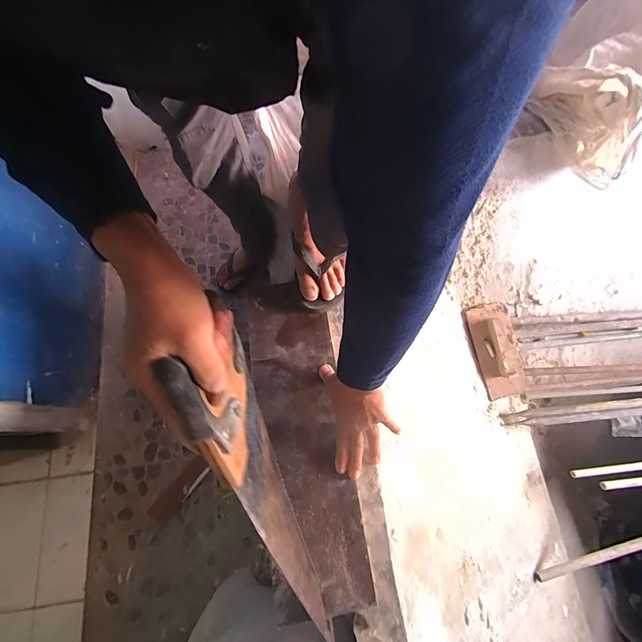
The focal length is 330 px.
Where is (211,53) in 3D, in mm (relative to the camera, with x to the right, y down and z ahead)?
(-86, -209, 262)

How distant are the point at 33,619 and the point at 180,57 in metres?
1.341

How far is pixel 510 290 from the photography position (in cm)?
90.0

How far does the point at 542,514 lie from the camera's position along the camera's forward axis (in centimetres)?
92.8

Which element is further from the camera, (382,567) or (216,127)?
(216,127)

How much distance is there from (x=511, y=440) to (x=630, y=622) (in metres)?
1.323

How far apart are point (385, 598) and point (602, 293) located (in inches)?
37.95

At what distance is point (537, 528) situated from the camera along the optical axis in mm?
873

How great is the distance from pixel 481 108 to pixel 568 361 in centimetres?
117.3

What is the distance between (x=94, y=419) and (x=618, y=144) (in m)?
1.495

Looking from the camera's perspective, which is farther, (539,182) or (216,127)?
(539,182)

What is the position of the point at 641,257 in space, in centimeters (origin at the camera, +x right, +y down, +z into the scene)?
(87.0, -17.4, 90.9)

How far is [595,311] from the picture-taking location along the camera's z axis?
3.127ft

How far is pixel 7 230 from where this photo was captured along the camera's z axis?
77.0cm

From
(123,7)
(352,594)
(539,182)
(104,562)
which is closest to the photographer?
(123,7)

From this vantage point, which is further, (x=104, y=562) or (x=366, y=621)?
(x=104, y=562)

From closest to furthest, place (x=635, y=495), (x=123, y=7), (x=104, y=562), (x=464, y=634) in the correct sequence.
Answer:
1. (x=123, y=7)
2. (x=464, y=634)
3. (x=104, y=562)
4. (x=635, y=495)

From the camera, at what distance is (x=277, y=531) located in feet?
1.251

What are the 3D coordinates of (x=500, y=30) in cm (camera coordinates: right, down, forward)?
(6.4, -10.4, 12.0)

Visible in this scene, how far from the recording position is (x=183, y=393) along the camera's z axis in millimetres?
250

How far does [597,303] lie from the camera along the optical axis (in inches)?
37.29

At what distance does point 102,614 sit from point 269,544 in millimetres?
900

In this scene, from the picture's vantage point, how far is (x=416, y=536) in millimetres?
535
